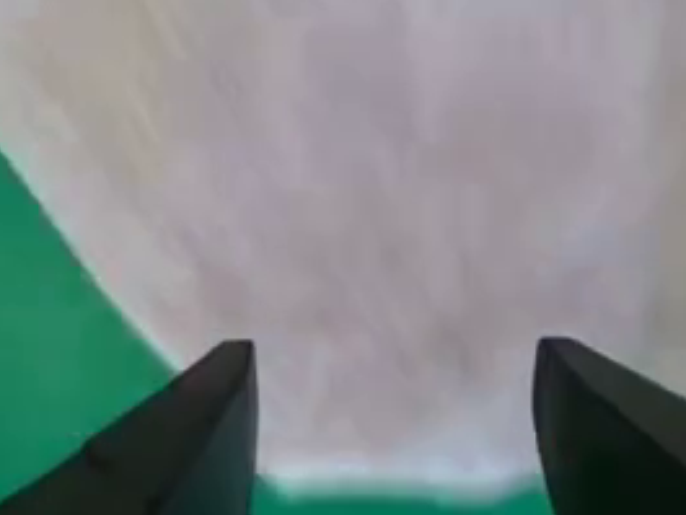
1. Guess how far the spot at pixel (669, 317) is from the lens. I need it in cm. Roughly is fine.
About 17 cm.
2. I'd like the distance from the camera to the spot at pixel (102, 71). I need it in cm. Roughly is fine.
About 18 cm.
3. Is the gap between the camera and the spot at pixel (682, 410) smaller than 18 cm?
Yes.
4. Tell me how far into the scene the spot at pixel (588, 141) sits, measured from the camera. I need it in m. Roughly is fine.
About 0.16 m.
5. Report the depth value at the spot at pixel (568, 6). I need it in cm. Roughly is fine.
About 15 cm.
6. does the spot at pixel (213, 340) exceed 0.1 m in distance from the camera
Yes.
